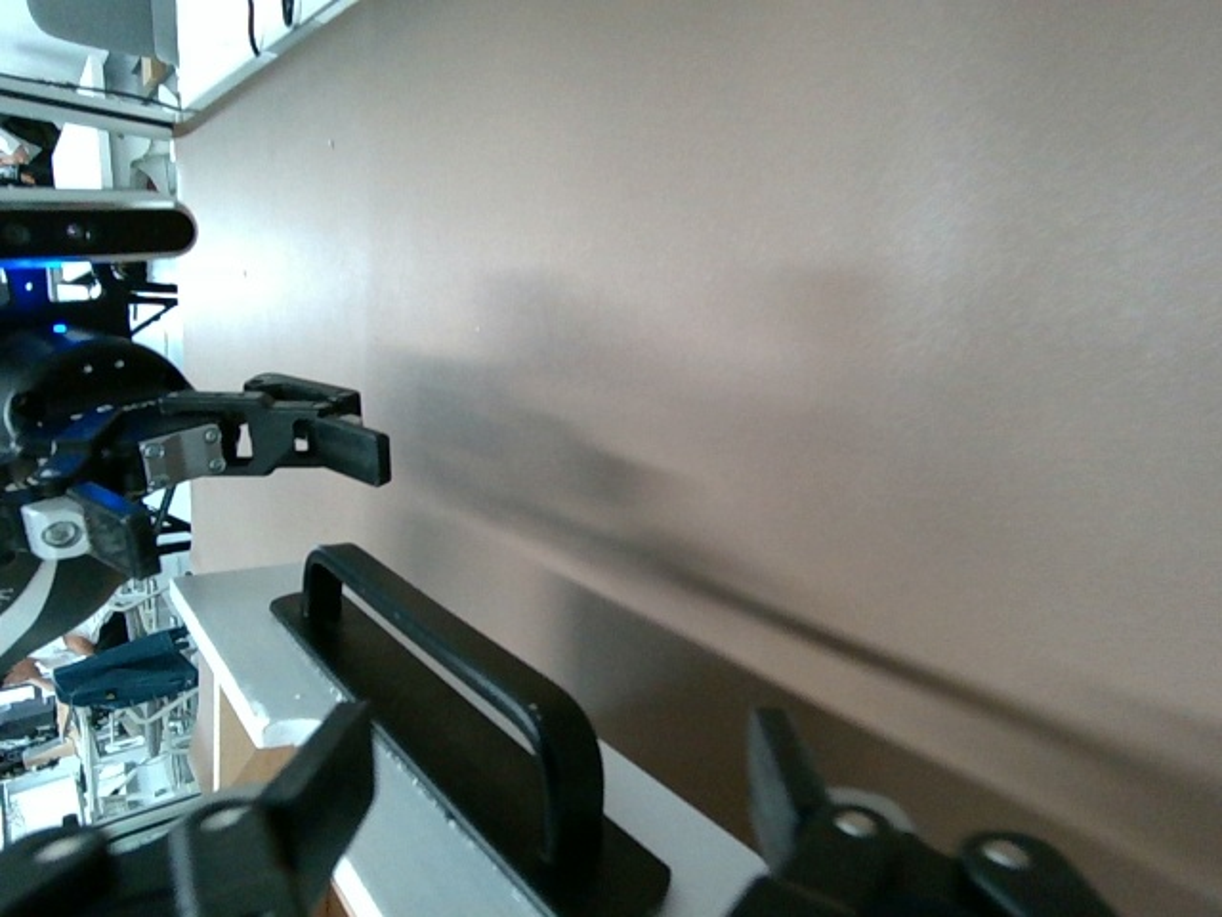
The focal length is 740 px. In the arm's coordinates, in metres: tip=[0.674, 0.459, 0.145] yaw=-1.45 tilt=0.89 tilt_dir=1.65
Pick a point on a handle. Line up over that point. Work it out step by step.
Handle: pixel (480, 690)
Going straight down, the gripper lands at: (567, 730)
Gap right in the picture ≈ -0.024 m
Gap up in the picture ≈ 0.004 m
Picture right, in the arm's axes = (cos(yaw), sin(yaw)) = (cos(-1.45), sin(-1.45)) = (0.121, -0.993)
Picture up, in the arm's axes = (-sin(yaw), cos(yaw)) = (0.993, 0.121)
Move = gap right × picture right + gap up × picture up = -0.024 × (0.121, -0.993) + 0.004 × (0.993, 0.121) = (0.001, 0.024) m
Target = tip + move = (0.674, 0.459) + (0.001, 0.024) = (0.675, 0.483) m
Distance to move = √(0.001² + 0.024²) = 0.024 m
Lined up to begin with (within 0.02 m)? 0.024 ≥ 0.02, so no
